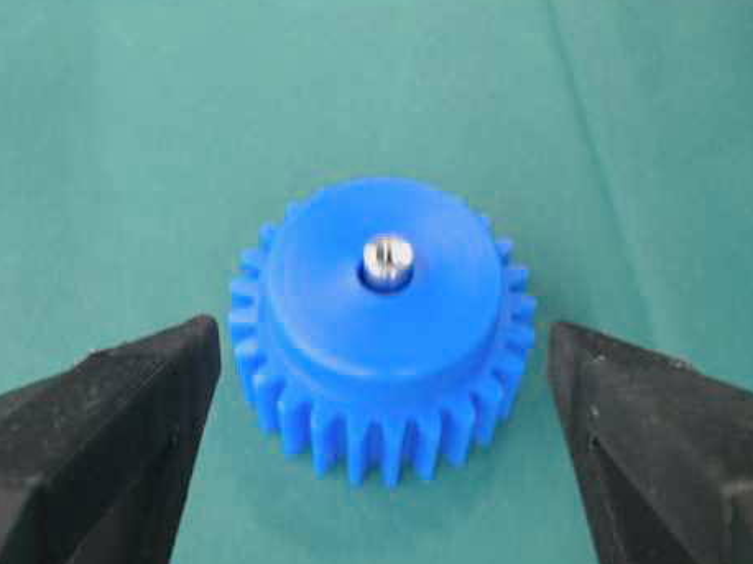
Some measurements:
- Before I do anything, I need to know how wide the pin is. A rough figure will do. Write numbers in words.
- twelve millimetres
- What's the depth of the pin in this frame? A rough figure will do. Write numbers in words.
- two hundred fifty-eight millimetres
